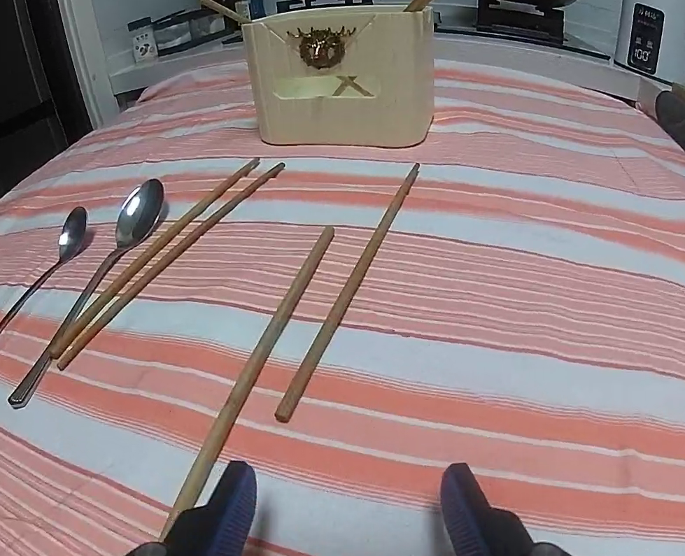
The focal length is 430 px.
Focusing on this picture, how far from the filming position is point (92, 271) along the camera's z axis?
266mm

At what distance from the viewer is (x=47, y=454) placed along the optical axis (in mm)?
154

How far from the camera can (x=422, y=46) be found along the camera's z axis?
1.056 ft

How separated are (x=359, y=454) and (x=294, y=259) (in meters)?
0.127

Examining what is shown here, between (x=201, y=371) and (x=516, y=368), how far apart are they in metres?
0.140

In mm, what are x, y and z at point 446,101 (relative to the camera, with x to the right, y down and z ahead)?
(118, -208, 461)

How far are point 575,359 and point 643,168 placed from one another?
0.882ft

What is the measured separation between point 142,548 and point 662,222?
35.1cm

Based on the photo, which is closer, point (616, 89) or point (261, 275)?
point (261, 275)

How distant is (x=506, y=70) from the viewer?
58.0cm

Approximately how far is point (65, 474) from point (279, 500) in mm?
101

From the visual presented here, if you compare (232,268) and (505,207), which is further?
(505,207)

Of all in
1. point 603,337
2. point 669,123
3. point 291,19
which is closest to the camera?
point 603,337

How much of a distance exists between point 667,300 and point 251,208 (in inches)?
10.92

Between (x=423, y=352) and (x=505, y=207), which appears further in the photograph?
(x=505, y=207)

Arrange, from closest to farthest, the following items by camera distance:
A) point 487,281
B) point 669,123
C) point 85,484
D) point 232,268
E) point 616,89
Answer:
point 85,484 → point 487,281 → point 232,268 → point 669,123 → point 616,89

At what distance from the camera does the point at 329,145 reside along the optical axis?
37.9cm

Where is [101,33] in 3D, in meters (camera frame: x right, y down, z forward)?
(-0.512, -0.561, 0.721)

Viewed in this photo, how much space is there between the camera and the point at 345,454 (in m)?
0.149

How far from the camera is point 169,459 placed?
5.91 inches

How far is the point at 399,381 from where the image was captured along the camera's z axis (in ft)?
0.569

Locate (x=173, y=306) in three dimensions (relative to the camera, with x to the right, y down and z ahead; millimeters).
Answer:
(-92, 13, 224)

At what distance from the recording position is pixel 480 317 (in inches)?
7.83
